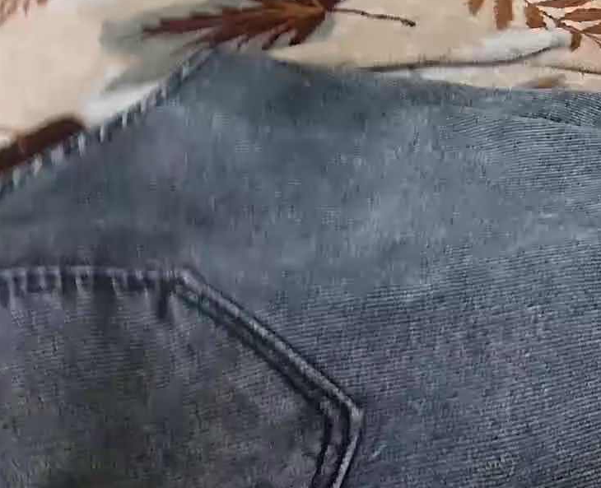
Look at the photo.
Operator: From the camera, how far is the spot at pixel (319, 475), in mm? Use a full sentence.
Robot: The spot at pixel (319, 475) lies at roughly 101mm from the camera.
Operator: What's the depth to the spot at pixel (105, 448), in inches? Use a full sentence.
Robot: The camera sees the spot at pixel (105, 448) at a depth of 4.0in.
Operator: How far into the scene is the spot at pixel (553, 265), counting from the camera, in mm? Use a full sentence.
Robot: The camera sees the spot at pixel (553, 265) at a depth of 126mm.
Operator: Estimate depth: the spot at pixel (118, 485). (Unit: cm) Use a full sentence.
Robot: The spot at pixel (118, 485) sits 9.8cm from the camera.
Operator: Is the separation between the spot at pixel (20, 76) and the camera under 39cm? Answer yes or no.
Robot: yes
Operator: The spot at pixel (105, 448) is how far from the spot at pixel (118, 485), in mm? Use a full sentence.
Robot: The real-world distance between the spot at pixel (118, 485) and the spot at pixel (105, 448) is approximately 9mm.
